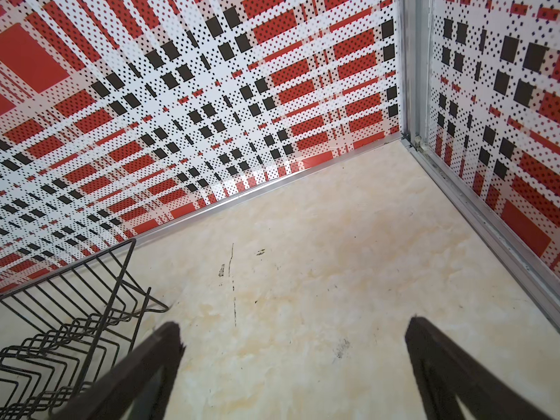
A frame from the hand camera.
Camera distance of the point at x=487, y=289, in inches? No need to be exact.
~10 in

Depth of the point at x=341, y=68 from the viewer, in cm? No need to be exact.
~41 cm

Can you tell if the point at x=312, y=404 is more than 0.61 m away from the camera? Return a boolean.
false

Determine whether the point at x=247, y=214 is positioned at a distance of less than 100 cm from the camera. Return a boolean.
true

